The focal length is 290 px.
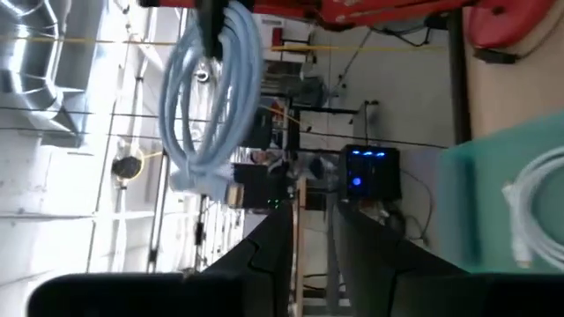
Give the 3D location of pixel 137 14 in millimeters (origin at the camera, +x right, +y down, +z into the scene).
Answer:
(-1538, -1550, 2968)

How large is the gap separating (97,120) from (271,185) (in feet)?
5.806

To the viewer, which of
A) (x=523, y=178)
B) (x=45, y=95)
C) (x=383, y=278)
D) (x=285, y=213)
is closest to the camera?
(x=383, y=278)

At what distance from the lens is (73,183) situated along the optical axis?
2.616 metres

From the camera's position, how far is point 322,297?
2980mm

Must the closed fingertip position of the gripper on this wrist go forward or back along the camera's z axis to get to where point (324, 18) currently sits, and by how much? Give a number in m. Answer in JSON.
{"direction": "forward", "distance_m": 0.232}

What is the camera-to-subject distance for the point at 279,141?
10.783 ft

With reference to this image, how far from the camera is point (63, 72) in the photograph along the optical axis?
7.127ft

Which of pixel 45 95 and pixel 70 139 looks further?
pixel 70 139

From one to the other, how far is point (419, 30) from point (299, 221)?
1.952 meters

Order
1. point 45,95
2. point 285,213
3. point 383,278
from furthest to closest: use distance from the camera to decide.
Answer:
point 45,95 > point 285,213 > point 383,278

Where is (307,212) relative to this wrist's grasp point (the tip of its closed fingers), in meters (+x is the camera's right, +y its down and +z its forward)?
(0.229, 0.512, 2.874)

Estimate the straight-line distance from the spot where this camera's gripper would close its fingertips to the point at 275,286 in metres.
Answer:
0.051

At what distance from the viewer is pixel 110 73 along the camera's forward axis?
2568 mm

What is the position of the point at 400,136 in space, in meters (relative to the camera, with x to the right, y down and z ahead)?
(1.086, -0.241, 2.657)

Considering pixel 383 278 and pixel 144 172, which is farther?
pixel 144 172

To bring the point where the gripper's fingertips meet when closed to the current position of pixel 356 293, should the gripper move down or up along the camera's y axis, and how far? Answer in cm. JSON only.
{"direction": "down", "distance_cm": 1.9}

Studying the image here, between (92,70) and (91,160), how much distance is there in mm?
954

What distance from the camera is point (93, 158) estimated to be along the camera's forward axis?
2.843 meters

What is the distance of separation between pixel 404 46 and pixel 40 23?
9.206 feet

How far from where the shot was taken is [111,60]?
2.564m

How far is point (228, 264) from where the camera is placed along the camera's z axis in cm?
6.3

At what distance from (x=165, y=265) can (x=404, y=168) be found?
9.585 feet

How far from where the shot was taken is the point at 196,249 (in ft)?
11.318

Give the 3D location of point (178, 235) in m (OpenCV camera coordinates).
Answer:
(-1.303, 0.909, 3.503)

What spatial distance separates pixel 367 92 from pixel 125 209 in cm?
327.7

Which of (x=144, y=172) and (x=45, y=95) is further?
(x=144, y=172)
